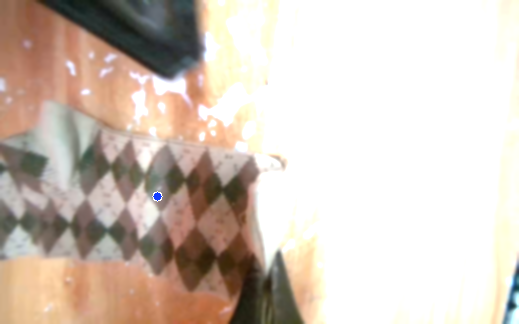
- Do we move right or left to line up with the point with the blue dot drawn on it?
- The point with the blue dot drawn on it? left.
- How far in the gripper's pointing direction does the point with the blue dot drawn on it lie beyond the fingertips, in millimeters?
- 31 millimeters or so.
